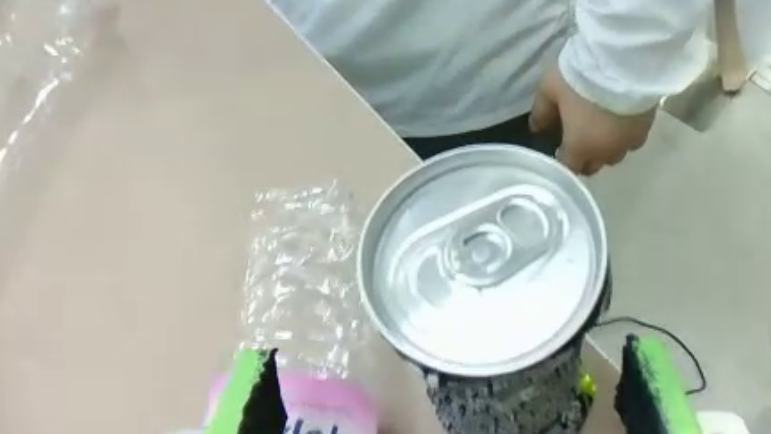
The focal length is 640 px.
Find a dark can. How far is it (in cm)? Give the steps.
Location: (482, 265)
Endpoints: (413, 363), (606, 231)
Size in the image = √((606 − 413)² + (363 − 231)²) = 234 px
Actual size ≈ 4.7 cm
Distance = focal length × actual size ÷ size in the image = 640 × 4.7 ÷ 234 = 12.9 cm
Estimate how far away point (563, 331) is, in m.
0.120
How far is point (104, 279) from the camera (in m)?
0.268
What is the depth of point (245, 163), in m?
0.299
